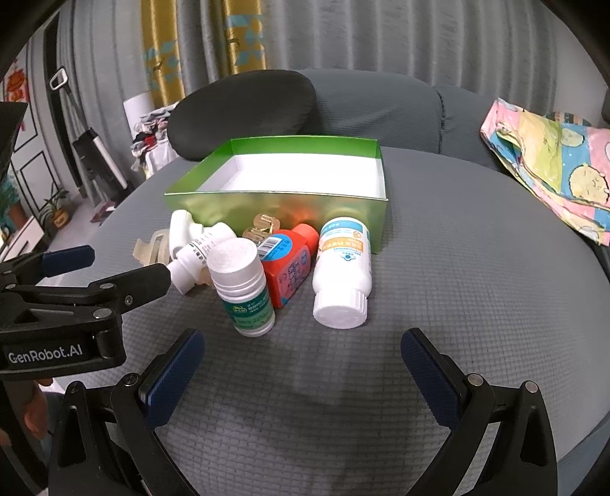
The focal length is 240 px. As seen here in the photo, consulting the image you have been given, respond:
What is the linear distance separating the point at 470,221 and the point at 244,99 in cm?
53.3

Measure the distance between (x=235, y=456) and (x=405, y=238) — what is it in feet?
0.94

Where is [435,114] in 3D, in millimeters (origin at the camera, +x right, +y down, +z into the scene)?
(367, -405, 479)

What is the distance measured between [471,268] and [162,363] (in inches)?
11.88

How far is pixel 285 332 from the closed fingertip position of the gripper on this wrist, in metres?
0.07

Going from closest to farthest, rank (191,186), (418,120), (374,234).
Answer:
(374,234) < (191,186) < (418,120)

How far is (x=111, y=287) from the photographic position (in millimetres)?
72

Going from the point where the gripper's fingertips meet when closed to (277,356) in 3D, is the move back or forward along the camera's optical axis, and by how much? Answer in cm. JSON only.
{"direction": "forward", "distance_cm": 5.1}

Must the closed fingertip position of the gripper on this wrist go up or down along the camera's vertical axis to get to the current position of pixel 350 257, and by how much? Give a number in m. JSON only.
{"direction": "up", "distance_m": 0.039}

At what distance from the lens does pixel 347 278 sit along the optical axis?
179mm

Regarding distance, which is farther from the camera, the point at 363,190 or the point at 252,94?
the point at 252,94

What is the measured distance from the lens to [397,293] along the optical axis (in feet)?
0.71

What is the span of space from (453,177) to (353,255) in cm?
38.7

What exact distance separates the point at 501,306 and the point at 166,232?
0.42 m

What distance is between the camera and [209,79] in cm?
77.5

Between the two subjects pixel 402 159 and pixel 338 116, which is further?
pixel 338 116

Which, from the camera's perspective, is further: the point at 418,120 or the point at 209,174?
the point at 418,120

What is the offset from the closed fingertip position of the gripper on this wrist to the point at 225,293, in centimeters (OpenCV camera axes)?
(-5.5, -1.4, 2.7)

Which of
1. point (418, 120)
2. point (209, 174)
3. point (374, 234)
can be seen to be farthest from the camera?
point (418, 120)

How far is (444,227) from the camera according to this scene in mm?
286

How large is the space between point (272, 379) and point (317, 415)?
45 millimetres

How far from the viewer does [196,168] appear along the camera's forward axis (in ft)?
1.02

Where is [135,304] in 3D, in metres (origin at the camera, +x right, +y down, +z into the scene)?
(-0.079, 0.020, 0.090)

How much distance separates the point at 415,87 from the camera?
1.559 ft

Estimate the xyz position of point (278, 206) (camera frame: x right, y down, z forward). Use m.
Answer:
(-0.026, -0.057, 0.239)

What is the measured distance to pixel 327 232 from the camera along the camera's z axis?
8.61 inches

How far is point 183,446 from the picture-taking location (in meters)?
0.12
